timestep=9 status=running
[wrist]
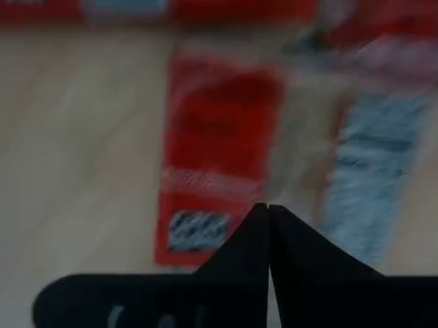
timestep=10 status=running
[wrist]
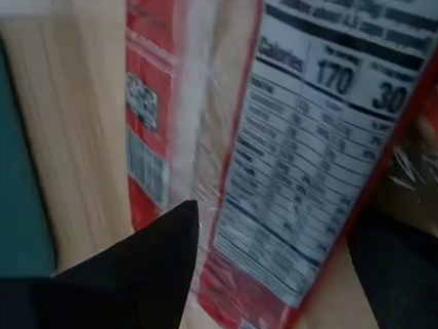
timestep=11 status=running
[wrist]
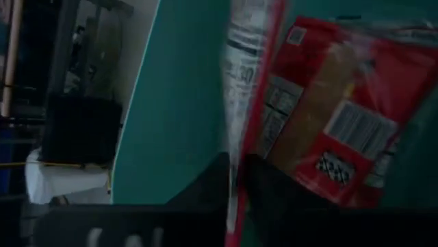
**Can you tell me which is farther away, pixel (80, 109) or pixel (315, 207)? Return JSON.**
{"answer": "pixel (80, 109)"}

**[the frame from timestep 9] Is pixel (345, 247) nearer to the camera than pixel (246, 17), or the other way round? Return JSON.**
{"answer": "pixel (246, 17)"}

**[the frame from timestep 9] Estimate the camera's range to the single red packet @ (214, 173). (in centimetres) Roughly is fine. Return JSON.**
{"answer_cm": 14}

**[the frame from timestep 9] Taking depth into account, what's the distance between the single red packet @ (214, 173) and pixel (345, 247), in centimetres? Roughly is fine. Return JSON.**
{"answer_cm": 8}

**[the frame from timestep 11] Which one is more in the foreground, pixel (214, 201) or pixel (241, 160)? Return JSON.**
{"answer": "pixel (214, 201)"}

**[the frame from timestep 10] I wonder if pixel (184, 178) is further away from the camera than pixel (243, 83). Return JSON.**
{"answer": true}

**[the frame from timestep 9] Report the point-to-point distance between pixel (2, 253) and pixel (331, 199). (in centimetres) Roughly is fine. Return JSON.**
{"answer_cm": 16}

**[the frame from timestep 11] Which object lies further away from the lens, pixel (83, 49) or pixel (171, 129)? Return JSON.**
{"answer": "pixel (83, 49)"}

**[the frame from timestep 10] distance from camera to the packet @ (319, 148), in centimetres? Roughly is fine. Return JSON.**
{"answer_cm": 9}

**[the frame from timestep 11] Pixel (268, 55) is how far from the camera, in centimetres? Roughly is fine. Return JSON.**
{"answer_cm": 10}

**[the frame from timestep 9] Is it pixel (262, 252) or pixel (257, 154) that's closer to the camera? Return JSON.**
{"answer": "pixel (262, 252)"}

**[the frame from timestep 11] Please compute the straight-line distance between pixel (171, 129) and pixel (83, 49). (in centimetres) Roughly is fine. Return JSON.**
{"answer_cm": 266}

